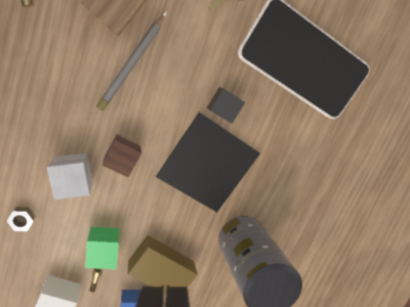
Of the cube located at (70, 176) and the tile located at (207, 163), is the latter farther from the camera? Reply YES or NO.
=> YES
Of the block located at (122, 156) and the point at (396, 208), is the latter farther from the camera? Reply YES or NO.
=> YES
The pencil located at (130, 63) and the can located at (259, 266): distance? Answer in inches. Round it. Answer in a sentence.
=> The distance of the pencil located at (130, 63) from the can located at (259, 266) is about 10 inches.
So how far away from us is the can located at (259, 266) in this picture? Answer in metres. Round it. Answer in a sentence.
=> Seen from the camera, the can located at (259, 266) lies at a depth of 0.36 metres.
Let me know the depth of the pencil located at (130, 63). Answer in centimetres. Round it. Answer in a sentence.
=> The distance between the lens and the pencil located at (130, 63) is 38 centimetres.
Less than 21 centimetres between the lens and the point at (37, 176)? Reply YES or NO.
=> NO
